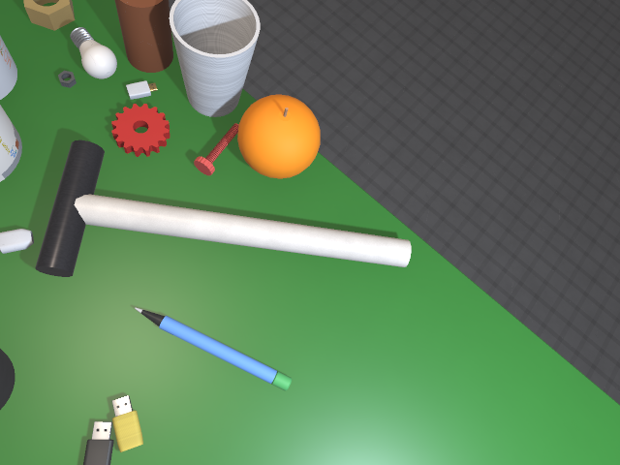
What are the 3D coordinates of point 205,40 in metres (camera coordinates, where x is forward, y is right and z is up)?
(0.449, -0.094, 0.173)

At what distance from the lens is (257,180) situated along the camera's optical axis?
46.1 centimetres

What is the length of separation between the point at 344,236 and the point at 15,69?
324 millimetres

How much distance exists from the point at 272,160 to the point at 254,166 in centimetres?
2.3

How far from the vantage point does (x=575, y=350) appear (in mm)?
1145

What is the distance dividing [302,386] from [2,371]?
0.700 ft

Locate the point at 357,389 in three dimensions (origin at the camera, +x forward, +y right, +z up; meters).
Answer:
(0.412, 0.040, -0.130)

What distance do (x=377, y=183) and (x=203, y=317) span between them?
2.787 ft

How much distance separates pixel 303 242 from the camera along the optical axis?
1.387ft

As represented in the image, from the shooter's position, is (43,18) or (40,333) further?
(43,18)

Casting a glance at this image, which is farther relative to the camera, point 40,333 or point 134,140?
point 134,140

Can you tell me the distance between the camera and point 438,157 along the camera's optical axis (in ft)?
4.135

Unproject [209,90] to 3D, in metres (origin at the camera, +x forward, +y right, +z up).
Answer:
(0.429, -0.086, 0.122)

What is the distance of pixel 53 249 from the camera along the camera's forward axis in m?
0.378

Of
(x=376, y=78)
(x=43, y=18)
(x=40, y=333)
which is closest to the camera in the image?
(x=40, y=333)

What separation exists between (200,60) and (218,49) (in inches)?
3.15

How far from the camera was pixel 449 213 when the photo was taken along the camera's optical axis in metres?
1.208

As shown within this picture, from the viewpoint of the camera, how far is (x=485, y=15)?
1.473m

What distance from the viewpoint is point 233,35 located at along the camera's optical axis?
44.1cm

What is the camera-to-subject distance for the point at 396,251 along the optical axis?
17.13 inches

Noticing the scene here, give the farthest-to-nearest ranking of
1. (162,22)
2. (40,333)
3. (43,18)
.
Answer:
(43,18), (162,22), (40,333)

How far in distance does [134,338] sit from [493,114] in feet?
3.972
